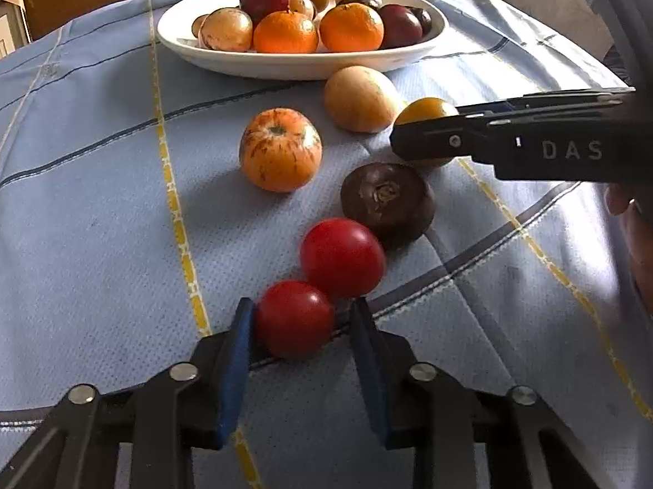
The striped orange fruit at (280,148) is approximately 4cm in width.
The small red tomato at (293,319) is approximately 3cm in width.
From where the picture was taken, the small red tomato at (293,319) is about 11cm away.
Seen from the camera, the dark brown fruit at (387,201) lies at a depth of 14cm.
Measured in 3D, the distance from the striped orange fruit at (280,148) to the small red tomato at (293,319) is 8cm.
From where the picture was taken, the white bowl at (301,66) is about 19cm away.
